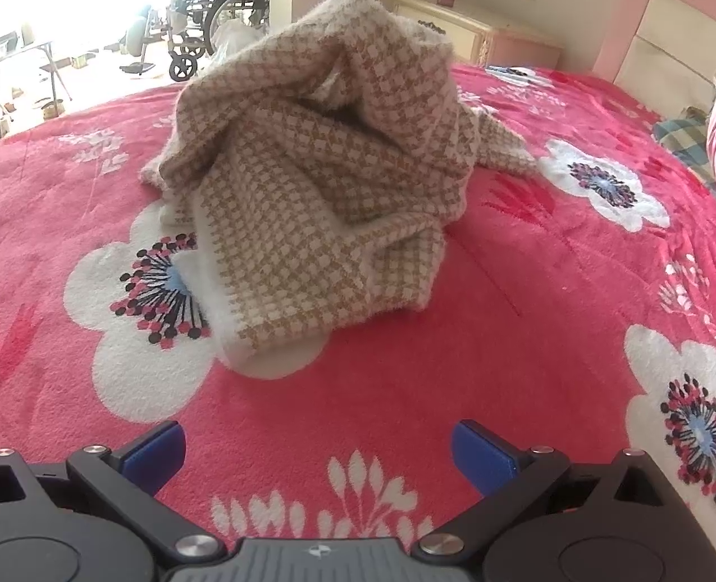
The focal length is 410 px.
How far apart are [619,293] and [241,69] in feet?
1.408

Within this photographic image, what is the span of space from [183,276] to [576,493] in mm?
326

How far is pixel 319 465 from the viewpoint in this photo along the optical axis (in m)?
0.249

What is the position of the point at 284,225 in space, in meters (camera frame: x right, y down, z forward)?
(-0.055, -0.050, 0.313)

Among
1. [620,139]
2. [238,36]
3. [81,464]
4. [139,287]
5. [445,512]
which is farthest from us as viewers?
[238,36]

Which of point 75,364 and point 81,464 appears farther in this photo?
point 75,364

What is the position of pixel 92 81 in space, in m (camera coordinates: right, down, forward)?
(-1.550, -1.319, 1.913)

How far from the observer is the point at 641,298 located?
1.313 feet

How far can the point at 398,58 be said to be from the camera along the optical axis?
0.241m

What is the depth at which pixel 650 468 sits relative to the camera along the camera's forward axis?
0.235 ft

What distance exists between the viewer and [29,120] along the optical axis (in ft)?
5.277

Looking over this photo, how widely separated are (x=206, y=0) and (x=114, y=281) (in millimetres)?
1951

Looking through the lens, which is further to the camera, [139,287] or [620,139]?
[620,139]

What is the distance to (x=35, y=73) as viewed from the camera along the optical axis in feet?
6.047

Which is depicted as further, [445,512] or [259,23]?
[259,23]

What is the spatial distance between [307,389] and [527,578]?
246 millimetres

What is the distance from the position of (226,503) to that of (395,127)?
279mm

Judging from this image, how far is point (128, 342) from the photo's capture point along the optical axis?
11.40 inches

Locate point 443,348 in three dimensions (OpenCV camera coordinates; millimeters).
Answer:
(68, 44, 322)

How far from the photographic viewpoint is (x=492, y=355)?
0.323 metres

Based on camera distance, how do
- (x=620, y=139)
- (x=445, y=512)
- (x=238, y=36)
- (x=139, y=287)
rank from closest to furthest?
(x=445, y=512)
(x=139, y=287)
(x=620, y=139)
(x=238, y=36)

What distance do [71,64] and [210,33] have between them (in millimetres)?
1384

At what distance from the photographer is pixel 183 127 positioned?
1.064ft
